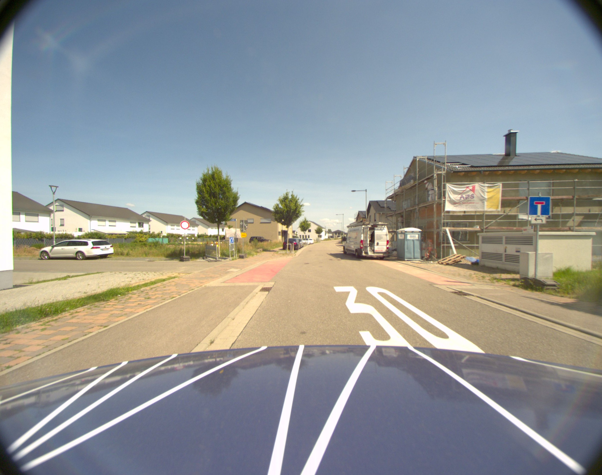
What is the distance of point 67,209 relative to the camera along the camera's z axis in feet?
137

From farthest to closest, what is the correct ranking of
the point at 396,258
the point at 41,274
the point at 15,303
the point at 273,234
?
1. the point at 273,234
2. the point at 396,258
3. the point at 41,274
4. the point at 15,303

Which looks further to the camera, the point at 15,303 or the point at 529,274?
the point at 529,274

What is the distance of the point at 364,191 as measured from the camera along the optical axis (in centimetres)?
2204

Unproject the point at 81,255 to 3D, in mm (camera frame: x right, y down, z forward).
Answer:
(-15514, 1095, 14872)

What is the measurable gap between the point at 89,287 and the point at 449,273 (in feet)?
47.6

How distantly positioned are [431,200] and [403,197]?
7.52m

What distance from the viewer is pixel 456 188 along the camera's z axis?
13548mm

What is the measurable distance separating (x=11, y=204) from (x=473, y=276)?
17123 mm

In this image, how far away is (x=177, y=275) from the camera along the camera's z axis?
9.43 meters

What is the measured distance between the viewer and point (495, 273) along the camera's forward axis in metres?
9.82

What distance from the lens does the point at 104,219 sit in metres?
43.9

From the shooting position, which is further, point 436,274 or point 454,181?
point 454,181

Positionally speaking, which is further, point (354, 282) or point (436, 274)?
point (436, 274)

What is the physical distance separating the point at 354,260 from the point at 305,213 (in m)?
8.80

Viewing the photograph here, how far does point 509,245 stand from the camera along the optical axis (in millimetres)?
9499

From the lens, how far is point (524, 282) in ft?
24.6

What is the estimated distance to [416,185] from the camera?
17667 mm

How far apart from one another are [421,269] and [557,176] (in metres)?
12.2

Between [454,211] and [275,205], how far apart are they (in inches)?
604

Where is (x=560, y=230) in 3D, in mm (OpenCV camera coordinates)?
(16109, -558, 13183)

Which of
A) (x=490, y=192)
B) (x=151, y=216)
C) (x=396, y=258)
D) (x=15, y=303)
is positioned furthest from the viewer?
(x=151, y=216)

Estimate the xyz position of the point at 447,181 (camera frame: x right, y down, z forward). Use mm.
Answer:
(10269, -4073, 14888)
